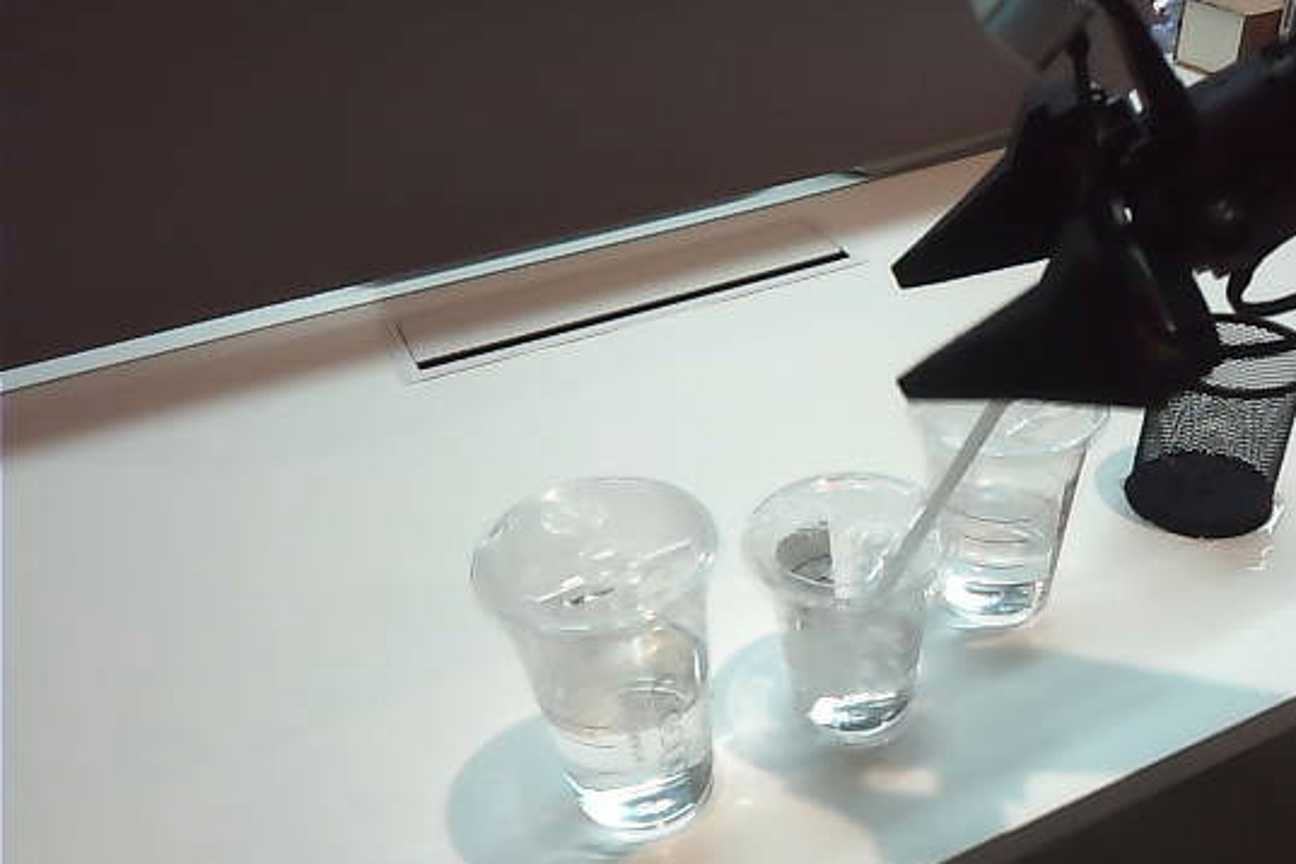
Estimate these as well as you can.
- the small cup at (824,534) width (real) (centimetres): 7.1
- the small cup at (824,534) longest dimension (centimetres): 12.8
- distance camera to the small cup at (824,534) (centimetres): 49.1
